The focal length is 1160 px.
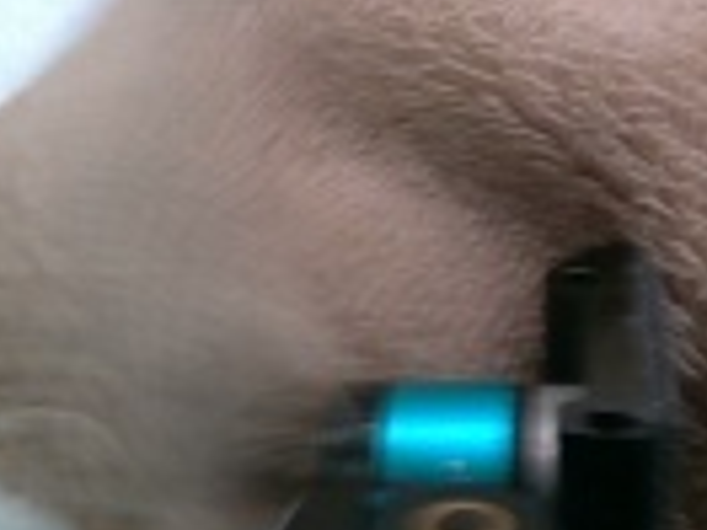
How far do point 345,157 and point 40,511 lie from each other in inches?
1.77

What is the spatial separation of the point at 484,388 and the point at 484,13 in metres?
0.05

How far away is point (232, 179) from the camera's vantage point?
11.6 centimetres

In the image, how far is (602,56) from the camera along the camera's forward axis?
0.11 metres

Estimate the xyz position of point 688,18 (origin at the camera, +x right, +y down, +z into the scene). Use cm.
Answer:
(3.5, -2.6, 11.9)

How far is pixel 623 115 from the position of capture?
0.11 metres

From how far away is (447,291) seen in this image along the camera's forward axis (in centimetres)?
10.7

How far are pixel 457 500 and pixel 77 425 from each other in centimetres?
3.7

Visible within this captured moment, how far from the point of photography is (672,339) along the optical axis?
0.10 meters

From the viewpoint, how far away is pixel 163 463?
0.316 feet

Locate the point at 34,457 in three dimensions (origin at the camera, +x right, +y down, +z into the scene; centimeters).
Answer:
(-2.4, 1.5, 9.7)

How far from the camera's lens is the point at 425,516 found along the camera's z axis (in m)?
0.07

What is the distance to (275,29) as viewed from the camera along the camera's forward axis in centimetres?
13.0

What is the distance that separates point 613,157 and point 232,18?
47 millimetres

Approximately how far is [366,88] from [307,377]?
0.118ft

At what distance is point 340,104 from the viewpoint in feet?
0.40

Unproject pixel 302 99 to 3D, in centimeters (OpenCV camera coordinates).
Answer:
(-0.5, -1.7, 12.4)

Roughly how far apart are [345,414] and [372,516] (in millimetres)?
10
